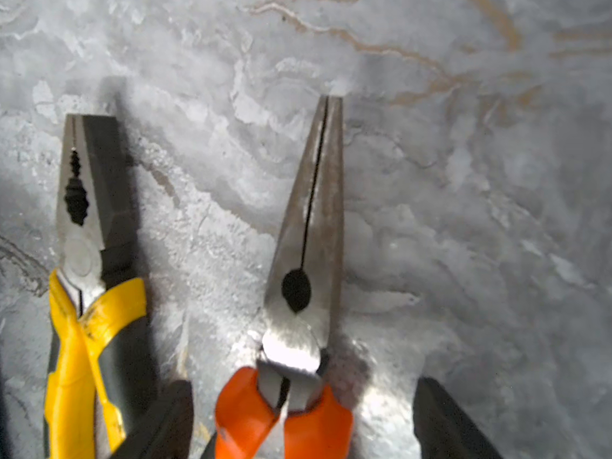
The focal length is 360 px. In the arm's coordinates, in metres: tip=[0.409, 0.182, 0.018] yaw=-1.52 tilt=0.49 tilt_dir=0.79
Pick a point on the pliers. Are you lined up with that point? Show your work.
Pliers: pixel (102, 360)
Where the gripper would land: (310, 402)
Error right in the picture ≈ -0.070 m
Error up in the picture ≈ -0.001 m
Picture right, in the arm's axes = (cos(yaw), sin(yaw)) = (cos(-1.52), sin(-1.52)) = (0.051, -0.999)
Picture up, in the arm's axes = (-sin(yaw), cos(yaw)) = (0.999, 0.051)
Move = error right × picture right + error up × picture up = -0.070 × (0.051, -0.999) + (-0.001) × (0.999, 0.051) = (-0.005, 0.070) m
Goal = tip + move = (0.409, 0.182) + (-0.005, 0.070) = (0.404, 0.252) m
Distance to move = √((-0.005)² + 0.070²) = 0.070 m
Lined up (within 0.02 m)? 0.070 ≥ 0.02, so no
